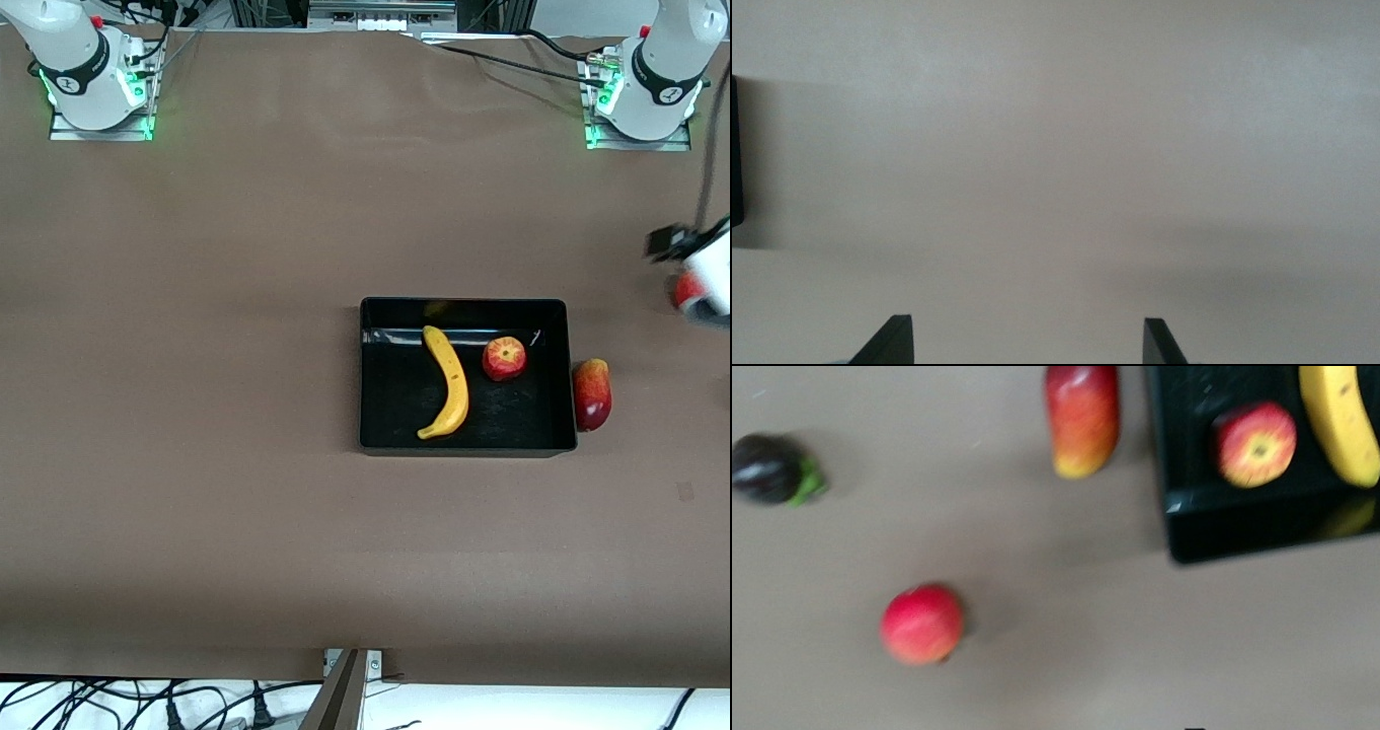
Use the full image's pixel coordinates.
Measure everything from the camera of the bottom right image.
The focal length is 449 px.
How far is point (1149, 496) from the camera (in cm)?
44.8
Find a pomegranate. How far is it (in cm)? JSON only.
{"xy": [922, 624], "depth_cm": 43.5}
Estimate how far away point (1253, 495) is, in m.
0.451
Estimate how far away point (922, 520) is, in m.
0.452
